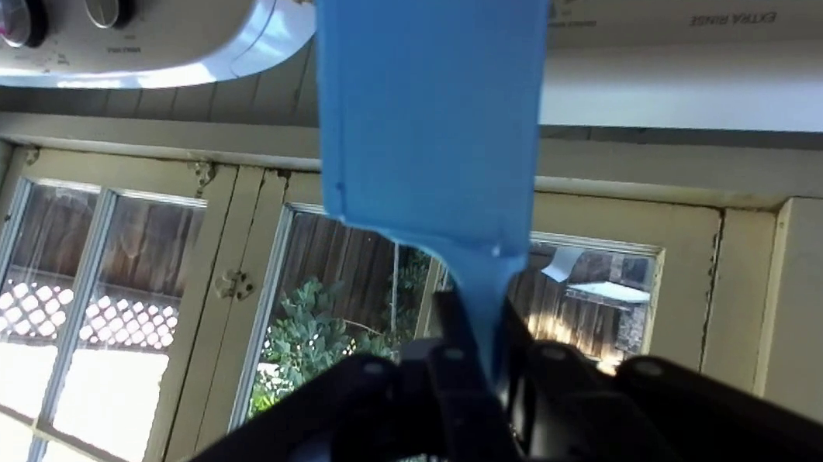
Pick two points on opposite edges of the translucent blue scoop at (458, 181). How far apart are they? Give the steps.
True size ≈ 5.4 cm
Endpoints: (322, 181), (533, 181)
Size in pixels = 533 - 322 = 211 px
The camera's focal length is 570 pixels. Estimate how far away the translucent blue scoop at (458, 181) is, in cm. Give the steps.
Distance = focal length · true size / size in pixels = 570 · 5.4 / 211 = 14.6 cm
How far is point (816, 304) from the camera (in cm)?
50.4
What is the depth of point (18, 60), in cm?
71.0
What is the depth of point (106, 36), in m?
0.618
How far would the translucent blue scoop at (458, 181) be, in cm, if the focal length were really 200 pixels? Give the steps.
Distance = focal length · true size / size in pixels = 200 · 5.4 / 211 = 5.1 cm
